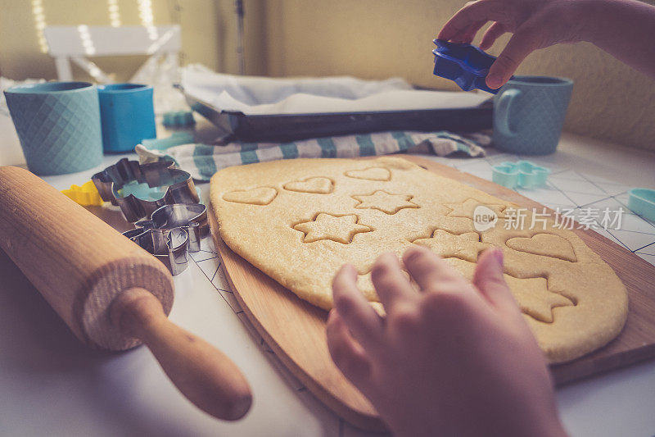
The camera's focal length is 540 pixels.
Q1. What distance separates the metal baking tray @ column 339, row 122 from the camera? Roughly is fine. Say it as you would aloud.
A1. Twenty-five inches

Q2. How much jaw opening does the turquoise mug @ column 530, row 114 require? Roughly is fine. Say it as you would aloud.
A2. Four inches

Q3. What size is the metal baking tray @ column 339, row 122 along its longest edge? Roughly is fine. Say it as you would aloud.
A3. Fourteen inches

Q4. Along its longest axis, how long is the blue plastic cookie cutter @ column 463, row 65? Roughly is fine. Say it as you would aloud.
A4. Three inches

